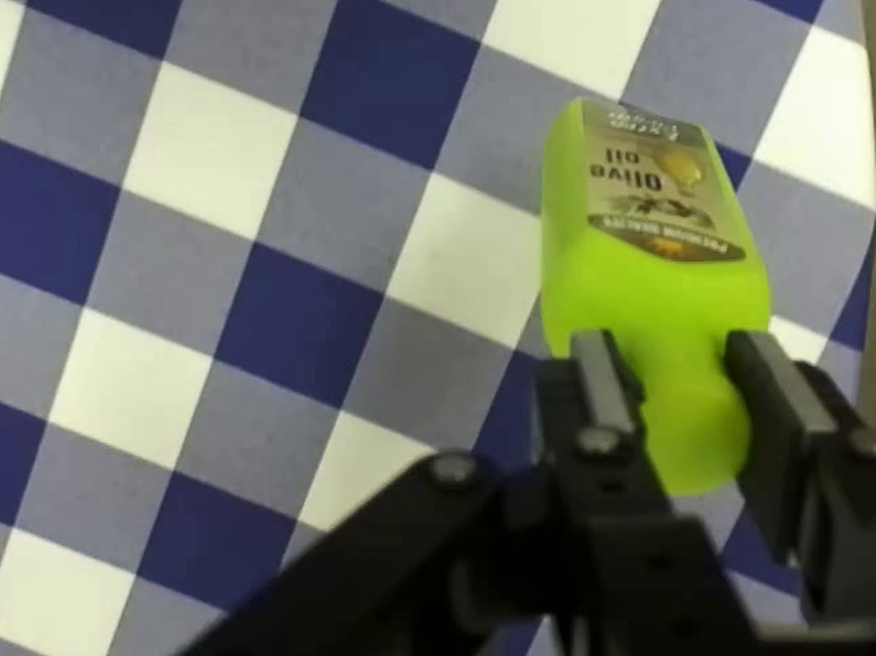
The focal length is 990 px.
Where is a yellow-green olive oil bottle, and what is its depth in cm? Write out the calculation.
Location: (657, 275)
Edge pixels: (539, 293), (770, 301)
Apparent size = √((770 − 539)² + (301 − 293)²) = 231 px
Actual size ≈ 4.0 cm
Depth = focal length × actual size / apparent size = 990 × 4.0 / 231 = 17.1 cm
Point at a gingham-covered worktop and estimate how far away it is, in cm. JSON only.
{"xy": [165, 140], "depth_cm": 29.8}
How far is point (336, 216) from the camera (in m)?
0.300
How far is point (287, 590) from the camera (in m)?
0.099
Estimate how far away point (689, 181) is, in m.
0.202
